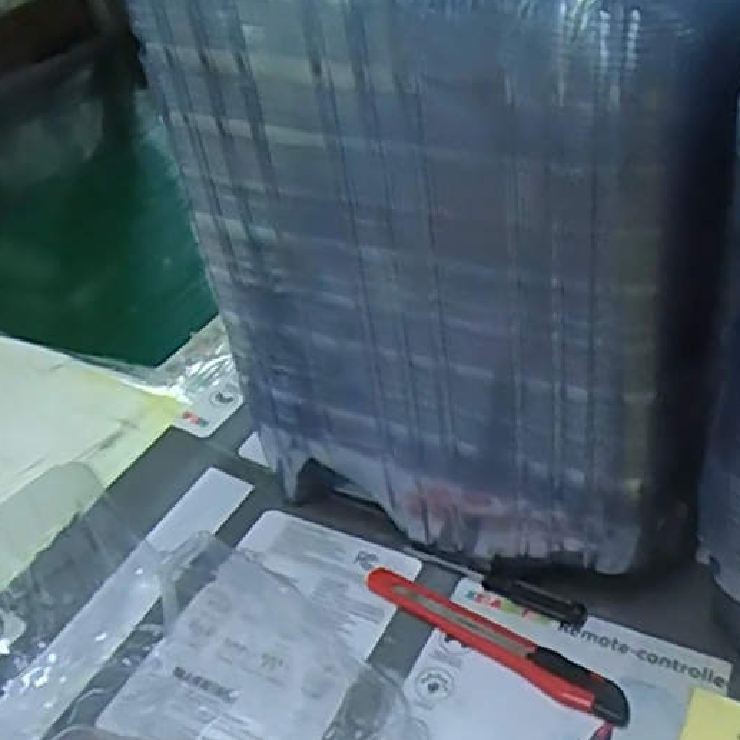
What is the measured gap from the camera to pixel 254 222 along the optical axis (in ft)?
1.04

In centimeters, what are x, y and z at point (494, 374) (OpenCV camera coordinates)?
(4.6, 0.1, 31.1)

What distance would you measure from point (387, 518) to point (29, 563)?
0.17 metres

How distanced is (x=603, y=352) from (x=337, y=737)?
18.2 centimetres

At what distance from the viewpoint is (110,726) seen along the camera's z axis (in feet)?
1.14

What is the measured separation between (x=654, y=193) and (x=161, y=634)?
0.28m

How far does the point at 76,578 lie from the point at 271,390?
132 millimetres

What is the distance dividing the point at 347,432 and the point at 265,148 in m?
0.14

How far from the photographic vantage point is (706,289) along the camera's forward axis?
0.27 metres

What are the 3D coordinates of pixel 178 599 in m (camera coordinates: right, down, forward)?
(-0.087, 0.104, 0.394)

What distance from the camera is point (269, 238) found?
0.32 metres

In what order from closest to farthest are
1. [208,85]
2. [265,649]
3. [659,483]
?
[208,85] → [659,483] → [265,649]

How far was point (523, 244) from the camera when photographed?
26.5 cm

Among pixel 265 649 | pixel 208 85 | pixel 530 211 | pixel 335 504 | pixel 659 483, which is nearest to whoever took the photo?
pixel 530 211

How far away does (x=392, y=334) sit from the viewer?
0.32 metres

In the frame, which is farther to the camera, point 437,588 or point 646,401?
point 437,588

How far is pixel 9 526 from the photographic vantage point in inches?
14.60

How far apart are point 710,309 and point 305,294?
5.86 inches

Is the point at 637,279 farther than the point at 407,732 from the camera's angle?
No

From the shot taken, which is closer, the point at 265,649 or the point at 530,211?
the point at 530,211

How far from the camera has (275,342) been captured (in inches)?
14.13

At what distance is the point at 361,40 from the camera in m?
0.25

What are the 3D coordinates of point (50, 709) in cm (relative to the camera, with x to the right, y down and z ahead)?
(-12.9, 13.7, 35.4)
